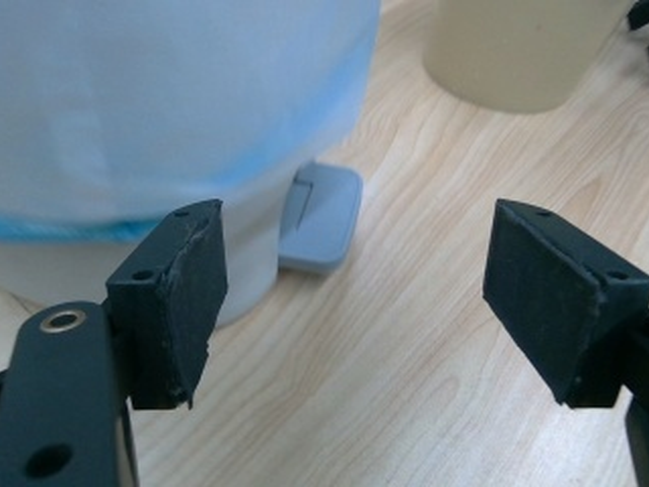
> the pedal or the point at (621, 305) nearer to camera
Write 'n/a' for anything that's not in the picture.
the point at (621, 305)
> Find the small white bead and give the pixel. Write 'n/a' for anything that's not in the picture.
n/a
